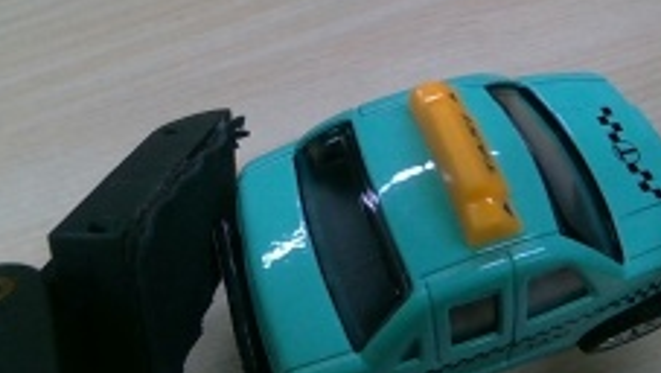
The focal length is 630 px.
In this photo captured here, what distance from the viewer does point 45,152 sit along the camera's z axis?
0.452 feet

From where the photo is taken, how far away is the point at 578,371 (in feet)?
0.36

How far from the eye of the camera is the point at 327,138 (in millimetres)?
76

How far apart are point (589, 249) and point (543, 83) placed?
2.4 cm

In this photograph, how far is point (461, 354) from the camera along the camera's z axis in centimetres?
7.0

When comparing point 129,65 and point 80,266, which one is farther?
point 129,65

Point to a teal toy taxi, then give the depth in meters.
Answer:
(470, 240), 0.063 meters

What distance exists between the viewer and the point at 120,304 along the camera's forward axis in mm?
67

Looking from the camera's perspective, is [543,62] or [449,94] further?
[543,62]

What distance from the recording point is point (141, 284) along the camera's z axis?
67mm

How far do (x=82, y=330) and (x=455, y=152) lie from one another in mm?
42

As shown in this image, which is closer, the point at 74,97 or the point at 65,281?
the point at 65,281

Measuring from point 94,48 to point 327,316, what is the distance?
107 mm

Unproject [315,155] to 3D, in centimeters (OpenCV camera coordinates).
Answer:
(-0.2, -0.4, 7.6)

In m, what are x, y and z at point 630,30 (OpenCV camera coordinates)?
(0.072, -0.037, 0.142)

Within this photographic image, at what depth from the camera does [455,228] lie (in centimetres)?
6.5

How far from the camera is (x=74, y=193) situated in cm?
13.3
